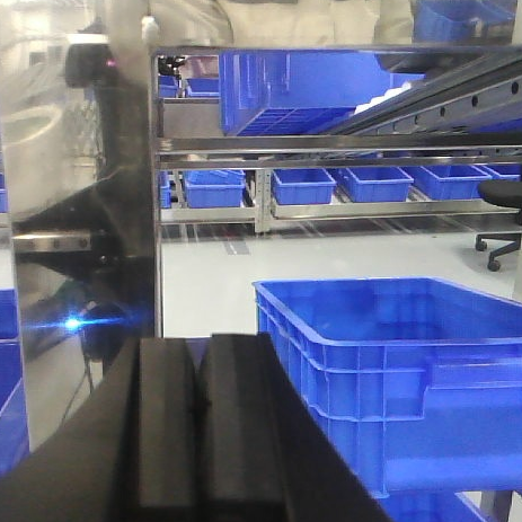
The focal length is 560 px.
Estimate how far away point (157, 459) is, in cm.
8.1
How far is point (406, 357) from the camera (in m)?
0.50
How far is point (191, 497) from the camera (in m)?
0.07
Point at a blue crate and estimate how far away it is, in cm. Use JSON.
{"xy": [433, 380], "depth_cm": 51.7}
